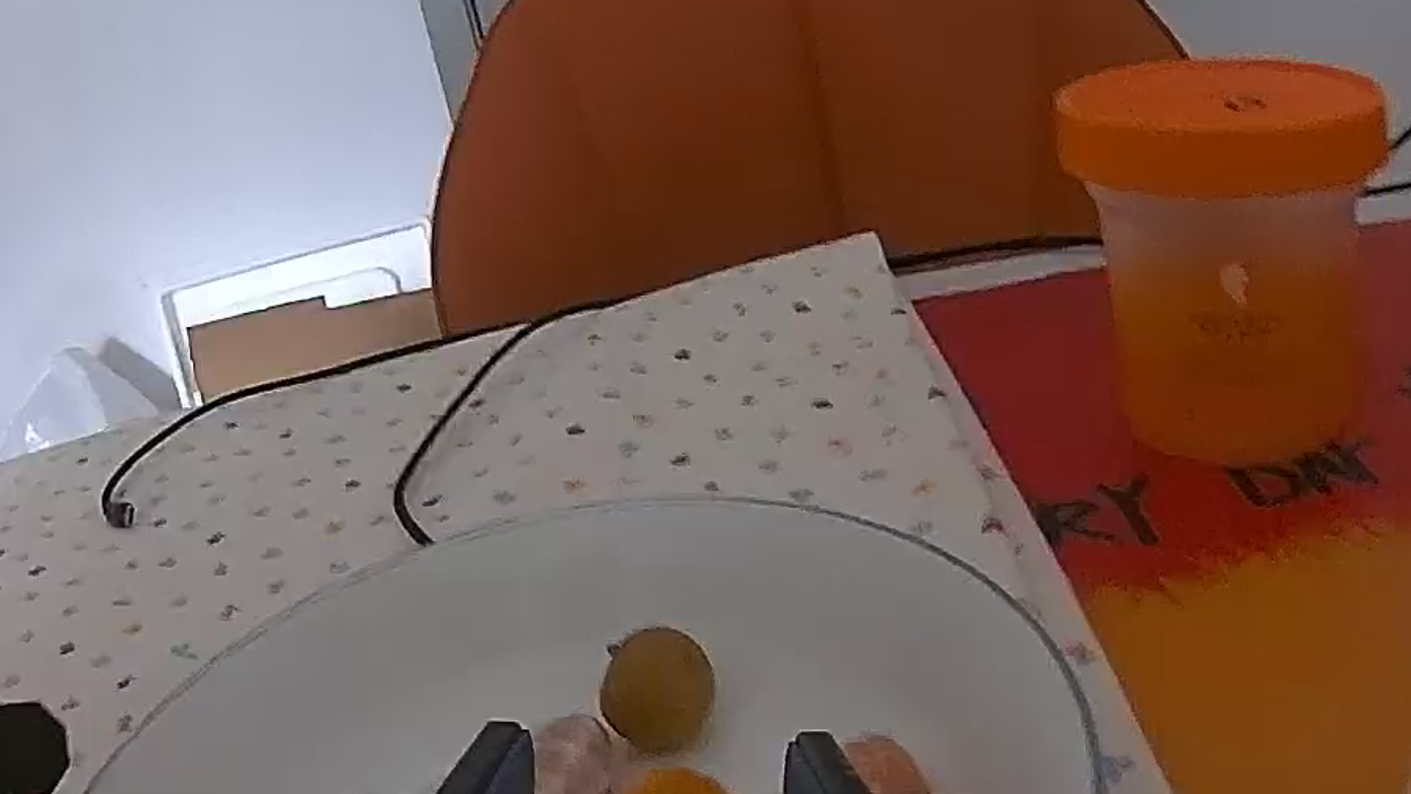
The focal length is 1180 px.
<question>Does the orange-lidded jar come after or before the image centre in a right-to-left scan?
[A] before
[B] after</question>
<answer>A</answer>
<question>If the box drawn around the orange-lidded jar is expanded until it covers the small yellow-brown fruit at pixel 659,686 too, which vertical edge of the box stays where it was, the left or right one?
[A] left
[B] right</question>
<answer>B</answer>
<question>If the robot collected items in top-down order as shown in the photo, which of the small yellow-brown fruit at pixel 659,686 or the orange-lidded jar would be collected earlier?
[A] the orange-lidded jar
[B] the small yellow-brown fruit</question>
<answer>A</answer>
